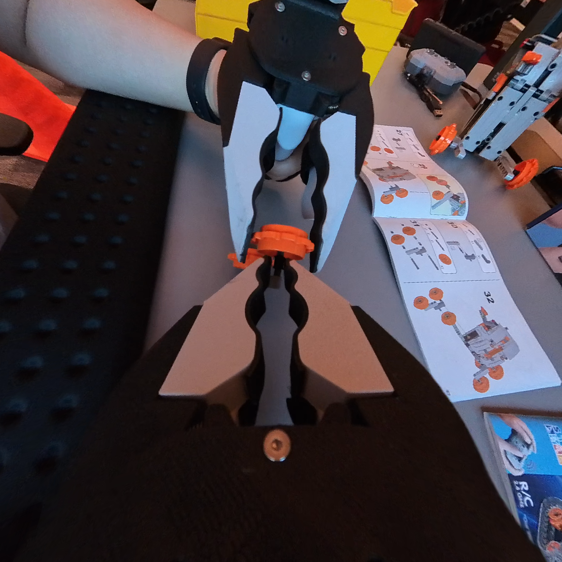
Operator: Is the separation between point (316, 373) and the camera under 50 millimeters? Reply YES or NO.
Robot: NO
Operator: Is point (283, 476) more remote from the camera than point (141, 107)? Reply YES or NO.
Robot: NO
Operator: How far off is point (519, 82) from whoever took this picture? [mm]
Robot: 285
Operator: More than 110 millimeters between the camera and point (143, 70)? Reply YES or NO.
Robot: YES
Operator: Estimate the real-world distance between point (143, 70) and point (382, 155). [mm]
Robot: 279
Operator: Judging from the image, how far is point (224, 82) from point (283, 476)? [mm]
Robot: 176
